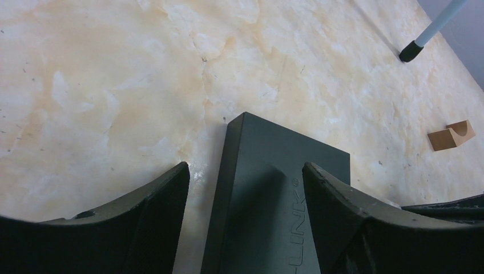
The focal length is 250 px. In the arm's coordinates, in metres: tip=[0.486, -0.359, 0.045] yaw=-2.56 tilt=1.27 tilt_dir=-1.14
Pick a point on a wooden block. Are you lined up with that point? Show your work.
Wooden block: at (446, 139)
Spot straight below the gripper: (245, 169)
Gap right in the image ≈ 0.296 m
Gap up in the image ≈ 0.075 m
Image right, in the arm's axes = (cos(yaw), sin(yaw)) = (cos(-2.56), sin(-2.56)) = (-0.836, -0.549)
Image up, in the arm's axes = (-sin(yaw), cos(yaw)) = (0.549, -0.836)
Move = gap right * image right + gap up * image up = 0.296 * (-0.836, -0.549) + 0.075 * (0.549, -0.836) = (-0.206, -0.225) m
Goal = tip + move = (0.486, -0.359) + (-0.206, -0.225) = (0.280, -0.584) m
Distance to move = sqrt((-0.206)^2 + (-0.225)^2) = 0.305 m
Lined up (within 0.02 m)? 0.305 >= 0.02, so no
